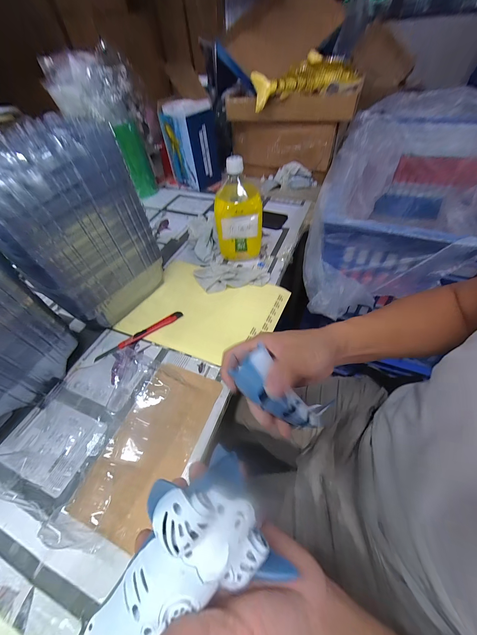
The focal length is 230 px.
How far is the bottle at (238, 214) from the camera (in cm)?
50.1
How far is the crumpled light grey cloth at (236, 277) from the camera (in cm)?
50.6
